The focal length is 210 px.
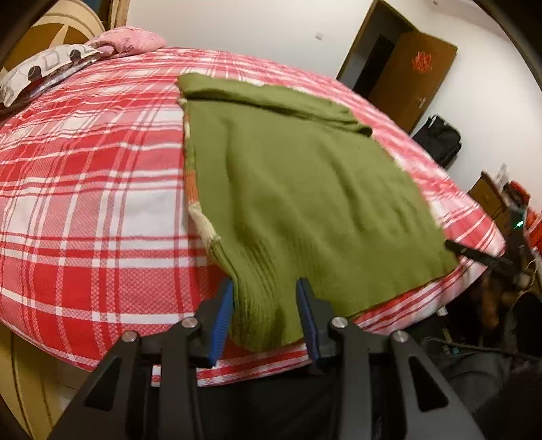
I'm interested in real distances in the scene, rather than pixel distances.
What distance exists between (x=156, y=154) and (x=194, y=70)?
1.434 ft

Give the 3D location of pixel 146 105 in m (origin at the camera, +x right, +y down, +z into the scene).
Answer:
(-0.165, -0.176, 0.216)

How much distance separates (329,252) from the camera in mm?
159

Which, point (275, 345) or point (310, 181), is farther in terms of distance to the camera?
point (310, 181)

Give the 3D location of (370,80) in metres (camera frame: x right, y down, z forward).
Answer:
(1.384, -2.011, 1.960)

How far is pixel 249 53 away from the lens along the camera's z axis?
1.218m

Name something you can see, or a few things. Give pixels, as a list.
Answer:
- wooden door (417, 78)

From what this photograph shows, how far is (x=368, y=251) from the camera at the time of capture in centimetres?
17.6

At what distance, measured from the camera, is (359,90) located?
217.8 cm

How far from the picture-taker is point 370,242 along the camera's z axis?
0.595 ft

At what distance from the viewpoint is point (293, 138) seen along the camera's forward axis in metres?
0.244

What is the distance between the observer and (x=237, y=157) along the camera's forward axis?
18.3 cm

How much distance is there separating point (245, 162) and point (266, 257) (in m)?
0.091

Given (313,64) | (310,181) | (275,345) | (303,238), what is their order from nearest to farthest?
(275,345)
(303,238)
(310,181)
(313,64)

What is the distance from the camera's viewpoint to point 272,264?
0.445ft

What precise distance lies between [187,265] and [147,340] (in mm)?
64

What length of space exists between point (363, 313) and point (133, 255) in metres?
0.185

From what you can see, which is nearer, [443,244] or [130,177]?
[130,177]
